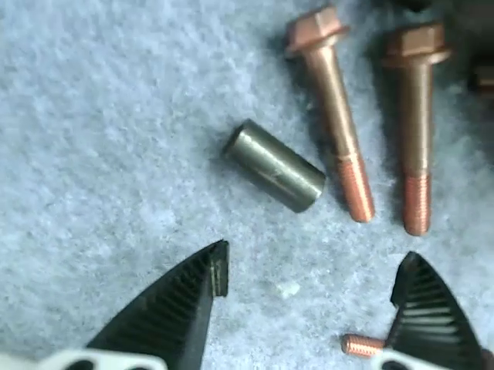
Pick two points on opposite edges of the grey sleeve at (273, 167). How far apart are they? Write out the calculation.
True size ~ 1.6 cm
Edges: (261, 184), (288, 147)
Apparent size = sqrt((288 - 261)**2 + (184 - 147)**2) = 46 px
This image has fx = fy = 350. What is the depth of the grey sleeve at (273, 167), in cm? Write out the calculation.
Distance from the camera = focal length * true size / apparent size = 350 * 1.6 / 46 = 12.2 cm
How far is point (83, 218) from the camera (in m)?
0.138
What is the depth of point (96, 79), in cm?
11.8
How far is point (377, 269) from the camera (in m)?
0.148
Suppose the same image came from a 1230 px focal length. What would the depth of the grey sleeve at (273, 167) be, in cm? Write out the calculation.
Distance from the camera = focal length * true size / apparent size = 1230 * 1.6 / 46 = 42.8 cm
